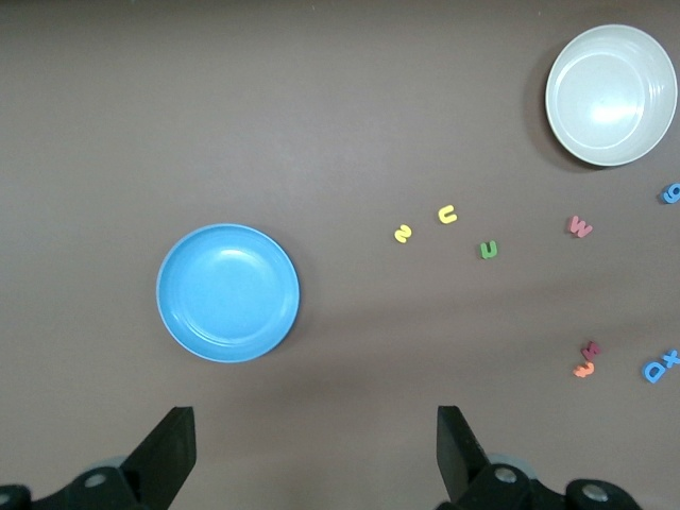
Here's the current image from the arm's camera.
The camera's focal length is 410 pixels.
What's the actual width across the blue plate (cm)? A rough figure will do.
Answer:
~20 centimeters.
What distance is the blue plate from the camera at (cm)? A rough figure will do.
Answer:
~60 centimeters.
